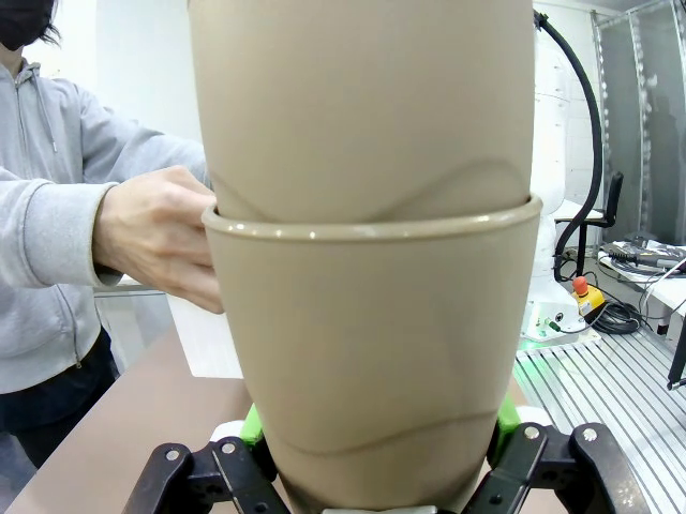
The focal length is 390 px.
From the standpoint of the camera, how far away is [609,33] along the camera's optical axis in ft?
9.466

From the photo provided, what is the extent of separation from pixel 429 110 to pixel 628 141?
428.0cm

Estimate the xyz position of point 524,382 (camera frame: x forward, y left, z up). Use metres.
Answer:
(0.685, -0.354, -0.232)

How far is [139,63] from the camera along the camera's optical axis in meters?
1.967

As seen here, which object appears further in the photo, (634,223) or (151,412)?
(634,223)

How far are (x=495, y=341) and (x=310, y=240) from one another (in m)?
0.043

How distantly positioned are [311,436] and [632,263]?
1.214 meters

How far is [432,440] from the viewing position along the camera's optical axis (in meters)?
0.078

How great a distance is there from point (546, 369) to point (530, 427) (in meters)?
0.744

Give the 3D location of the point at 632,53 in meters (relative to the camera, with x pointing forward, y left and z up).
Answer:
(2.621, -2.823, 2.073)

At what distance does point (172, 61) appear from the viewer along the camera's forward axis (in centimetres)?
234.6

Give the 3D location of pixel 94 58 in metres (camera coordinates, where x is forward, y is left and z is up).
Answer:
(1.539, 1.314, 1.088)

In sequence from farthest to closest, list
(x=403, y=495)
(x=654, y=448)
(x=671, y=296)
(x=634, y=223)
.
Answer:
(x=634, y=223) > (x=671, y=296) > (x=654, y=448) > (x=403, y=495)

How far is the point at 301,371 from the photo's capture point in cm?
7.2

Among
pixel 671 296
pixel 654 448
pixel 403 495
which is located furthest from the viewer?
pixel 671 296

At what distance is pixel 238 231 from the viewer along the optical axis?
6.6 centimetres

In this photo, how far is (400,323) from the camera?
0.065 metres

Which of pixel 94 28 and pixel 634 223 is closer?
pixel 94 28

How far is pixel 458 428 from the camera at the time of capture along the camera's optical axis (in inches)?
3.11

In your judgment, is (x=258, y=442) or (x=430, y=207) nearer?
(x=430, y=207)

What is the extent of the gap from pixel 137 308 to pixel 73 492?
5.505ft

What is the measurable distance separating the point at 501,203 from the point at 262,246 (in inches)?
1.65

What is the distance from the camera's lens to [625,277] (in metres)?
0.884
